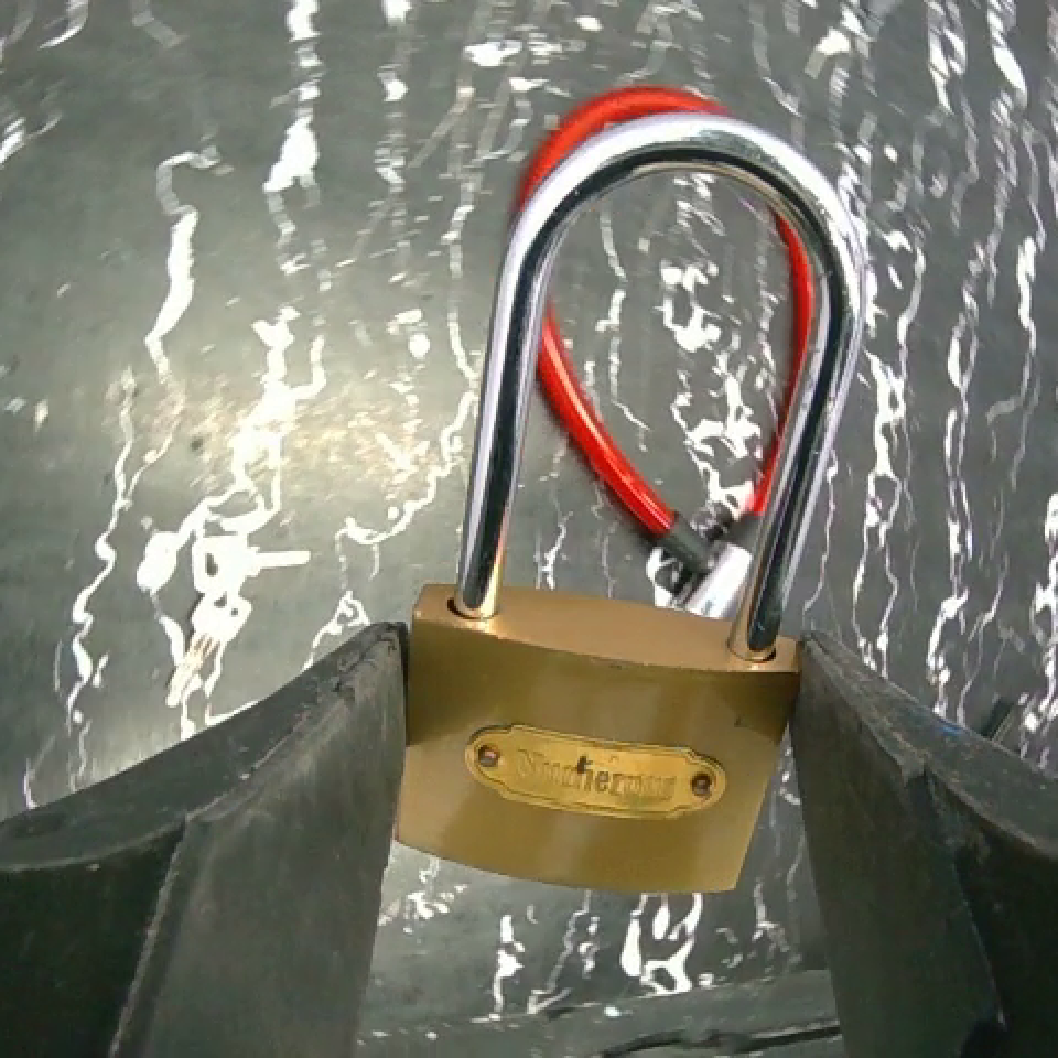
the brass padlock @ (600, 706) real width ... 4.6 centimeters
